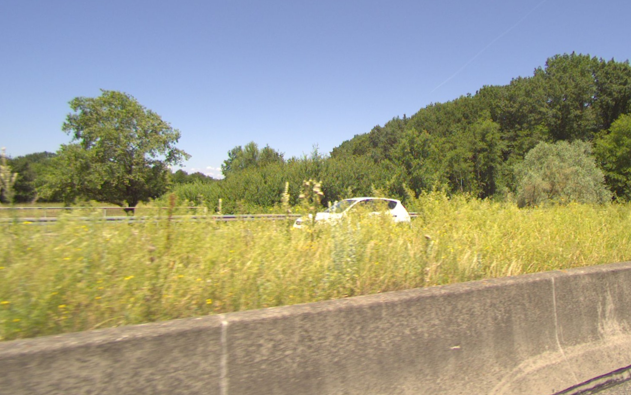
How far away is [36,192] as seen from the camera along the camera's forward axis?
38.8m

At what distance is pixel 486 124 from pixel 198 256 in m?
73.8

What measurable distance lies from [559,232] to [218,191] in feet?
93.7

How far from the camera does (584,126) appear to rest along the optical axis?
69876mm

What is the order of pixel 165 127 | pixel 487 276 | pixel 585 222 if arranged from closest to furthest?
pixel 487 276 → pixel 585 222 → pixel 165 127

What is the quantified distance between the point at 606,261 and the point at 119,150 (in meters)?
42.2

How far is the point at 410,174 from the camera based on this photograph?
45569 mm

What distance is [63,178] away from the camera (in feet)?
125

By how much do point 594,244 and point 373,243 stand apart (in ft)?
8.73

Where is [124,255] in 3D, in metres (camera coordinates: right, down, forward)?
(-1.36, 0.40, 3.19)

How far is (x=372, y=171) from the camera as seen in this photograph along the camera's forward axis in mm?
46431

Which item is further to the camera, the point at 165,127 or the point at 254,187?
the point at 165,127

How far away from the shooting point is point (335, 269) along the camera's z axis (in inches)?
112

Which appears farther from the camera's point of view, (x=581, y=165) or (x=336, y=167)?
(x=581, y=165)

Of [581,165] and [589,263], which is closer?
[589,263]

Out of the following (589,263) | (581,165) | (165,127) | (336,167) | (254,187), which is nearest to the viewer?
(589,263)

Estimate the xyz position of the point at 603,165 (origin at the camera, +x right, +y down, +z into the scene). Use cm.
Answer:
(4065, -434, 5594)

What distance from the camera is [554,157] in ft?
156

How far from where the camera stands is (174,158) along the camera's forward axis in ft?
151

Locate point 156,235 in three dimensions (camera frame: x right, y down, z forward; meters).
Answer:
(-1.20, 0.27, 3.34)

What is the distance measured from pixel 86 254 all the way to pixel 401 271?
2276 mm

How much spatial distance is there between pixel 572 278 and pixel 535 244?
32.2 inches

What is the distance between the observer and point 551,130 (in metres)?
74.3
